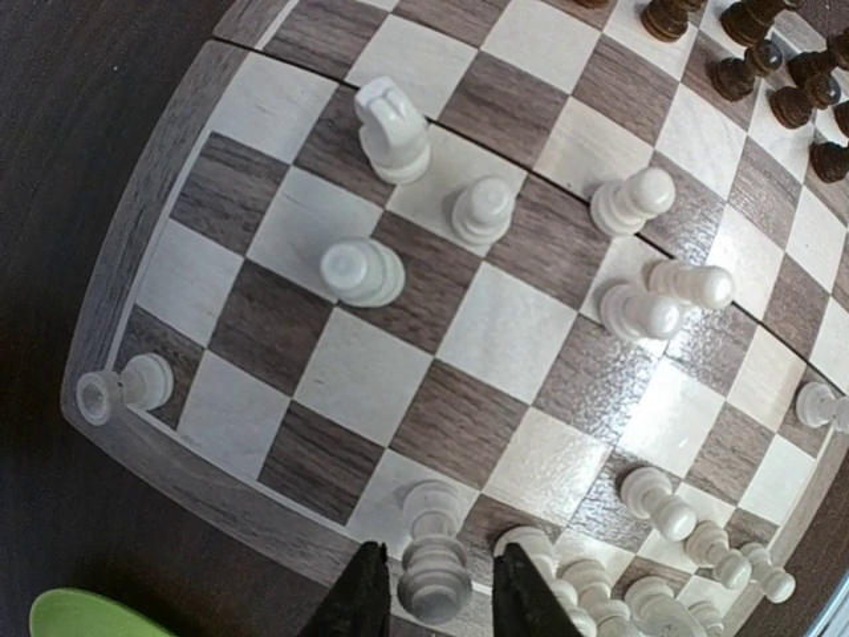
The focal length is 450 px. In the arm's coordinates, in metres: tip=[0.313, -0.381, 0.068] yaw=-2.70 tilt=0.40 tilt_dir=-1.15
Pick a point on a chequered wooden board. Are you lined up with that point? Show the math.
Chequered wooden board: pixel (487, 384)
Where the gripper would land: (441, 563)
Error right in the image ≈ 0.013 m
Error up in the image ≈ 0.038 m
Image right, in the arm's axes = (cos(yaw), sin(yaw)) = (cos(-2.70), sin(-2.70)) = (-0.904, -0.427)
Image up, in the arm's axes = (-sin(yaw), cos(yaw)) = (0.427, -0.904)
Move = error right × image right + error up × image up = 0.013 × (-0.904, -0.427) + 0.038 × (0.427, -0.904) = (0.004, -0.040) m
Goal = tip + move = (0.313, -0.381) + (0.004, -0.040) = (0.317, -0.421) m
Length of the move = √(0.004² + (-0.040)²) = 0.040 m
Lined up (within 0.02 m)? 0.040 ≥ 0.02, so no
